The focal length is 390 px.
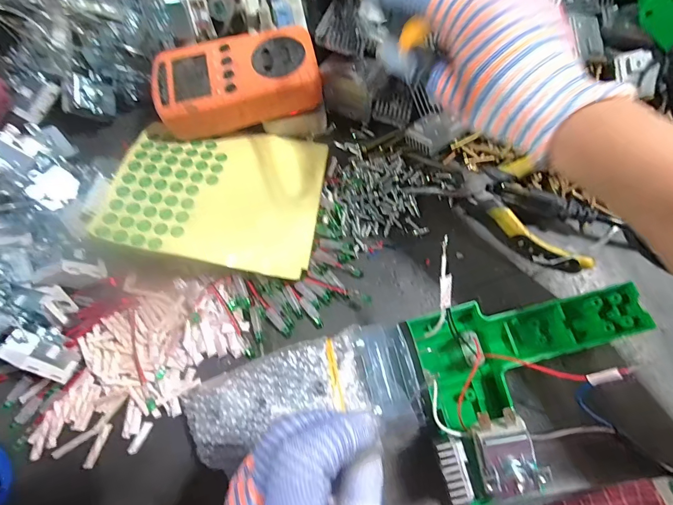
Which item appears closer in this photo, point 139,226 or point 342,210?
point 139,226

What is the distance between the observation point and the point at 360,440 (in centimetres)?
16.1

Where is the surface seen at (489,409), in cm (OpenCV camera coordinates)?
(10.3, 10.6, 26.1)

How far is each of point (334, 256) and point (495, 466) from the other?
6.82 inches

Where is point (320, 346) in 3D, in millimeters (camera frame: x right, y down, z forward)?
(-11, 65, 267)

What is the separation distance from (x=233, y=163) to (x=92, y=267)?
132mm

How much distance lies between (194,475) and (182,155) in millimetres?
240

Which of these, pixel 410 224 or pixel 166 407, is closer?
pixel 166 407

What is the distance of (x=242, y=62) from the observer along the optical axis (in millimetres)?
301

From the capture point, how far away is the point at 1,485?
0.270 meters

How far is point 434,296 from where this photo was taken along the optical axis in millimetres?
299

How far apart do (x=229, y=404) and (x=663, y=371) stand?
1.005ft

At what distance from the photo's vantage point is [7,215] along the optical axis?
29.2 centimetres

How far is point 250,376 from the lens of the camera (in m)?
0.267

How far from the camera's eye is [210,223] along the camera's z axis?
28.9 centimetres

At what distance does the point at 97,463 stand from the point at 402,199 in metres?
0.301

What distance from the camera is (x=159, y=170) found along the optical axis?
0.302 metres

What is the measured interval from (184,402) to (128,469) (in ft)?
0.202

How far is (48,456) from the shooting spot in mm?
278

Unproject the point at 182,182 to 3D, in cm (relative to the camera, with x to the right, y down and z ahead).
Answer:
(-11.9, -5.4, 29.9)

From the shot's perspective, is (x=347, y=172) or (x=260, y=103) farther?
(x=347, y=172)
